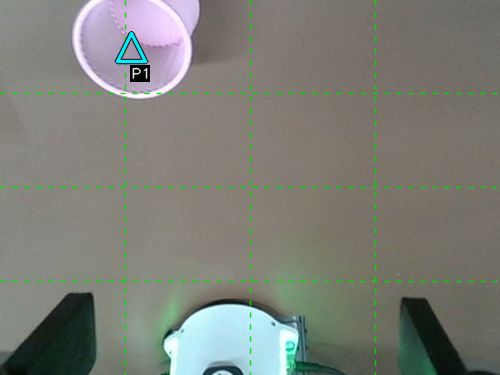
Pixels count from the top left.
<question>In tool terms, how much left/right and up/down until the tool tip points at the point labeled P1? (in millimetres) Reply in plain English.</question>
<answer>The alignment correction needed for the point labeled P1 in the gripper's own frame is 128 mm to the left and 113 mm up.</answer>
